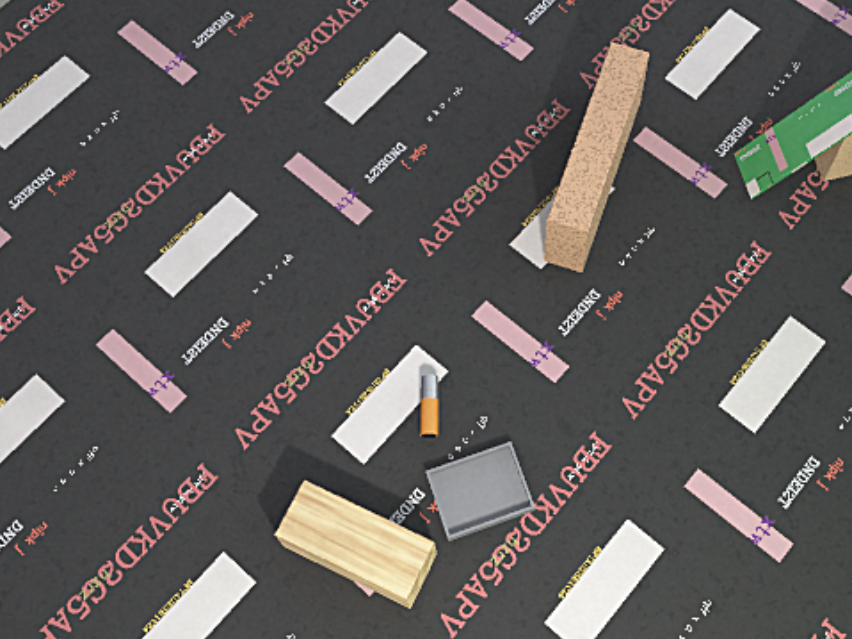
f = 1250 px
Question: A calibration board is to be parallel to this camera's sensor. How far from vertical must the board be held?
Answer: Around 68°.

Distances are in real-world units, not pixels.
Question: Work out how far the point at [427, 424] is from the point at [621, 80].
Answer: Around 334 millimeters.

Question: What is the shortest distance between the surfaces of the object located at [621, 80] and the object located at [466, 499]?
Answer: Around 164 millimeters.

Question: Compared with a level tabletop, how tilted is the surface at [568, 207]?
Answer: Around 0°.

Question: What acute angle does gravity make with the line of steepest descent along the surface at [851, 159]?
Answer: Around 0°.

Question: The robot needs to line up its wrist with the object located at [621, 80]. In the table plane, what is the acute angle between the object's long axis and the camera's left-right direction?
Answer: Around 70°.

